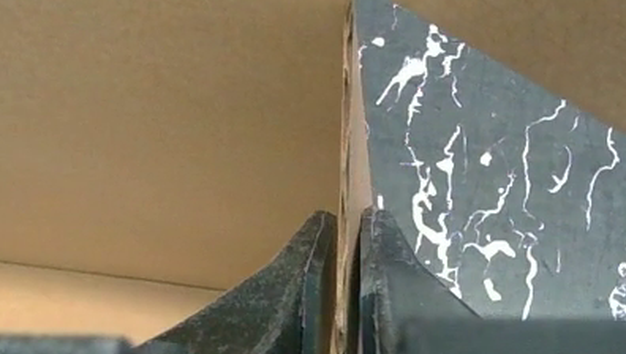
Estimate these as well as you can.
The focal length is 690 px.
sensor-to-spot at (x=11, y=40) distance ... 0.165m
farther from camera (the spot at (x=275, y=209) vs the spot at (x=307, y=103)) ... the spot at (x=275, y=209)
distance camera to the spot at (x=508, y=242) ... 0.333m
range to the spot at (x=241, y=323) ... 0.086m
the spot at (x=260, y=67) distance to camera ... 0.158m
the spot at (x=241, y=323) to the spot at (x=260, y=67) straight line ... 0.084m
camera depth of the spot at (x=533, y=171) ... 0.344m
